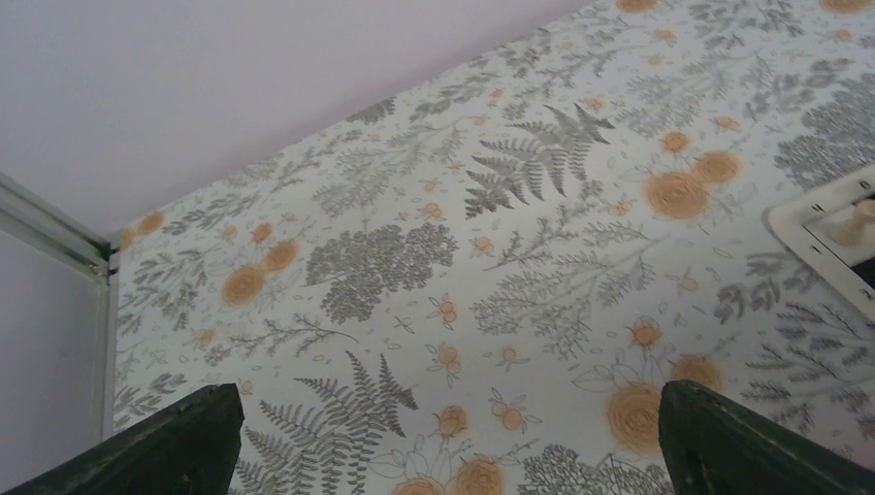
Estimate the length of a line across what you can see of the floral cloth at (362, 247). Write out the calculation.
Real span ≈ 57.9 cm
Edge pixels: (121, 247), (782, 247)
Span in pixels = 782 − 121 = 661 px
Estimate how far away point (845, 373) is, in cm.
25.4
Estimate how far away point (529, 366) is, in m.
0.296
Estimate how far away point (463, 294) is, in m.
0.337
